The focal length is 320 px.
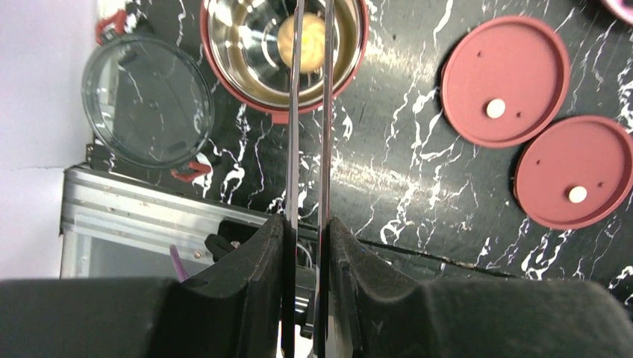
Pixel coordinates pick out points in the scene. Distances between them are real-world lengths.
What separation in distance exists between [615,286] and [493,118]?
0.319 metres

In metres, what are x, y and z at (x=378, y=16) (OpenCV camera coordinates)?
(0.075, -0.184, 0.358)

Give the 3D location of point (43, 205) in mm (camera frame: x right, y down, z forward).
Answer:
(-321, 28, 384)

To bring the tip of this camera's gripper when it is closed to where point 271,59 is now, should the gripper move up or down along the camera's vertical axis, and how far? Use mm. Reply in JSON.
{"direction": "up", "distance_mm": 158}

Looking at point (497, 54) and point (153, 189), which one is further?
point (153, 189)

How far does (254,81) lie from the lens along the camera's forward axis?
36.6cm

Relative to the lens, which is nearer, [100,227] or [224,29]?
[224,29]

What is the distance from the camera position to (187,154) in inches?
14.51

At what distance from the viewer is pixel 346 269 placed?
84mm

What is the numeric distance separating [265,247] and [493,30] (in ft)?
1.269

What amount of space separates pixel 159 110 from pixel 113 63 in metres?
0.066

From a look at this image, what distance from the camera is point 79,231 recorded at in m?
0.438

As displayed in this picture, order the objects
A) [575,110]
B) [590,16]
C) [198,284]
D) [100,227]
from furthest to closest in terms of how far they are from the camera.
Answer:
1. [100,227]
2. [575,110]
3. [590,16]
4. [198,284]

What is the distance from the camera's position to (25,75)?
1.021 feet

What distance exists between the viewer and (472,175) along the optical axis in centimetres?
40.9

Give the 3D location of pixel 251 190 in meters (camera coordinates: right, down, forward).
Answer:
(-0.076, 0.011, 0.418)

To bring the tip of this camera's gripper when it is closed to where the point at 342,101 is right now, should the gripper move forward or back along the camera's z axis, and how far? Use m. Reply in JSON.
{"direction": "forward", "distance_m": 0.235}

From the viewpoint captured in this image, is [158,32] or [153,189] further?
[153,189]

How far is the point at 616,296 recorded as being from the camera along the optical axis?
0.459 meters

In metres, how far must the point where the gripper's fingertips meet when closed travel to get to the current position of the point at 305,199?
0.271

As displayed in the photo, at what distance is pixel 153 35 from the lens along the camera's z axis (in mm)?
329

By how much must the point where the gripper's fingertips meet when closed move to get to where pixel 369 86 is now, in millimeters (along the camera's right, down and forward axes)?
(71, -130, 230)

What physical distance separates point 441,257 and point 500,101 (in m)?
0.216

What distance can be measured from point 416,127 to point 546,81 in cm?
15.5

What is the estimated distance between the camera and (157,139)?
0.392 metres

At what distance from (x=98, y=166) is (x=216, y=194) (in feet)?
0.522

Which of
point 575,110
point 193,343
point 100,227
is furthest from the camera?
point 100,227
